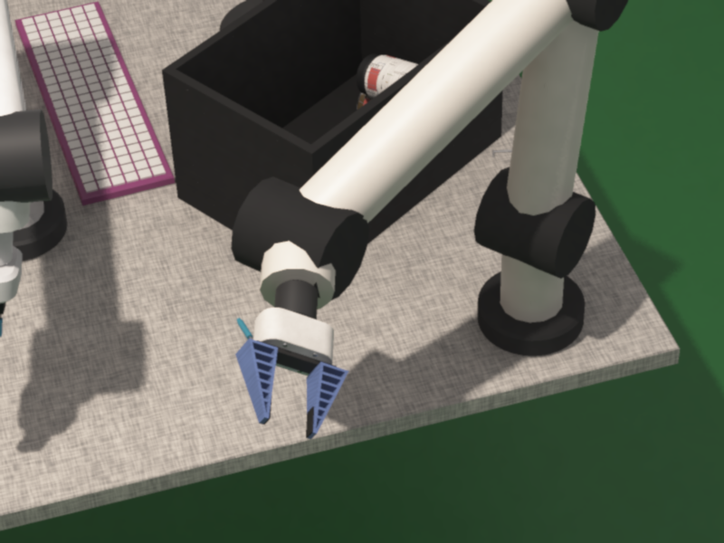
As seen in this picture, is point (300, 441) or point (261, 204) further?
point (300, 441)

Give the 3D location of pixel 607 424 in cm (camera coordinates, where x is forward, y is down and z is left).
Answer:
(319.0, 25.2, -40.4)

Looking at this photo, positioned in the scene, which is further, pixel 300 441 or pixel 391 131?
pixel 300 441

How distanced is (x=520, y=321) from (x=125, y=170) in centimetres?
61.3

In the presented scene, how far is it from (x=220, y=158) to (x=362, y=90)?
0.817 ft

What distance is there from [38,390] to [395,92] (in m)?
0.58

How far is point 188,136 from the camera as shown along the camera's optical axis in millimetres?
2530

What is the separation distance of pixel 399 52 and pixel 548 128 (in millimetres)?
569

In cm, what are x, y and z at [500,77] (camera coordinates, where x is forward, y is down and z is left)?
(210.2, -21.0, -15.0)

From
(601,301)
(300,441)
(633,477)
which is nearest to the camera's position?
(300,441)

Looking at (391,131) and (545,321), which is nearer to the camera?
(391,131)

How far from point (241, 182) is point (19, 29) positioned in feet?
1.92

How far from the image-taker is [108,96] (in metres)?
2.77

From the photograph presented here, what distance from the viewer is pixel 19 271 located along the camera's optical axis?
2.15 metres

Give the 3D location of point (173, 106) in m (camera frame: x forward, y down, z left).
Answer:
(2.515, -0.214, 0.245)

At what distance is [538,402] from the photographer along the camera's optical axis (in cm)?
323.0

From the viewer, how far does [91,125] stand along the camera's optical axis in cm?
272.8

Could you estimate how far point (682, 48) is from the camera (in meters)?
3.91

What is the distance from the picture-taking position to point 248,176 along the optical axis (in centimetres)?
248.6

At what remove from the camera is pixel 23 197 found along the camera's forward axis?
2.07m

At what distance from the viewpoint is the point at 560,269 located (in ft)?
7.58

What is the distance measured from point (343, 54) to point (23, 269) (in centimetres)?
56.4

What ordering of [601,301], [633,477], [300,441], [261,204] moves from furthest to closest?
[633,477], [601,301], [300,441], [261,204]
